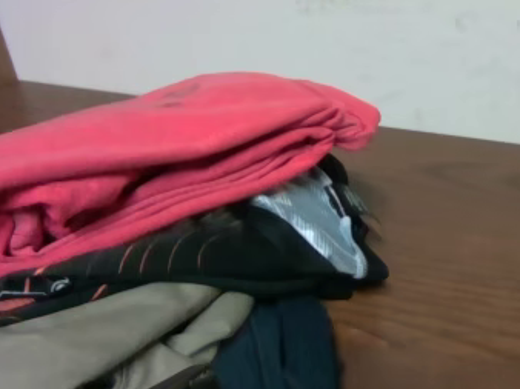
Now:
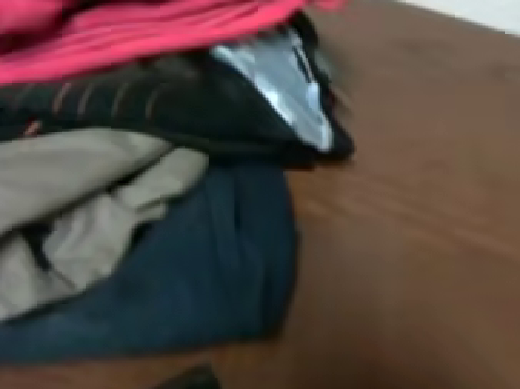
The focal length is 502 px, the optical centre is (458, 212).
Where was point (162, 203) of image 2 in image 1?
[212, 347]
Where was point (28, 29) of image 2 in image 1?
[98, 206]
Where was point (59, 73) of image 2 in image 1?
[121, 239]
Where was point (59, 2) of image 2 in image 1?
[124, 179]
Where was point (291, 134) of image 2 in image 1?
[328, 267]
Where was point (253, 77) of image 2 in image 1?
[290, 219]
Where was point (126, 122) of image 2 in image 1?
[179, 275]
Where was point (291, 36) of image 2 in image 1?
[322, 177]
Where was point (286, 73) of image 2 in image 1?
[320, 211]
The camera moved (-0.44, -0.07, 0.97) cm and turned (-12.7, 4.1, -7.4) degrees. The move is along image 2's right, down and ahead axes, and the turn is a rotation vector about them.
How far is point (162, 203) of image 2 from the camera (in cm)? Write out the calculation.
Match in image 1: (212, 347)
Lens distortion: small
With the camera's turn undone = (212, 347) rotated by (12.7, -4.1, 7.4) degrees = (165, 201)
Parallax in x = 165 − 162 = 3 px, too small to triangulate
Depth ≈ 23.6 cm
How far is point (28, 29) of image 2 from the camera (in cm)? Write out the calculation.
Match in image 1: (98, 206)
Lens distortion: too large to triangulate
Depth ≈ 21.4 cm
